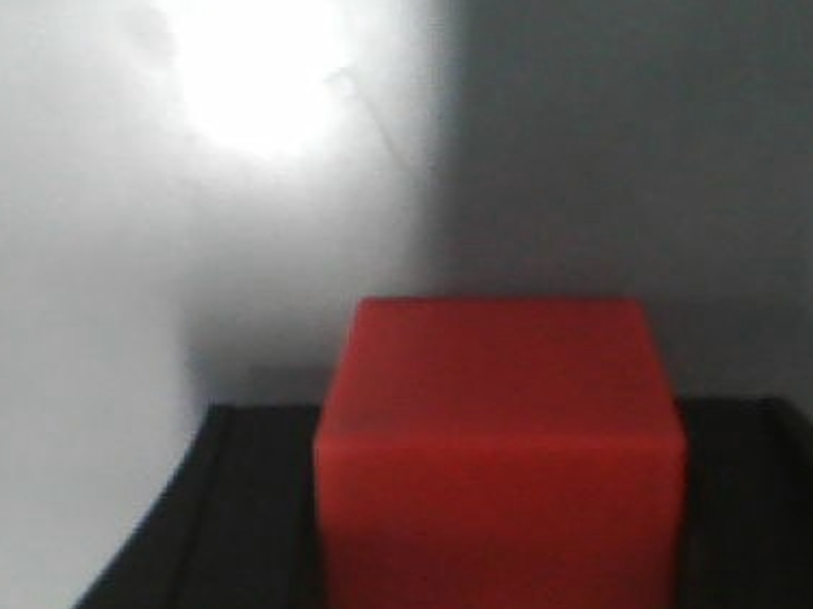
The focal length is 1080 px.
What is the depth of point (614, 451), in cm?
10.1
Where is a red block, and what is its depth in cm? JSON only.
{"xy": [499, 451], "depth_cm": 10.1}
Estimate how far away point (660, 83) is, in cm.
12.7
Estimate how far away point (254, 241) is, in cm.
13.2
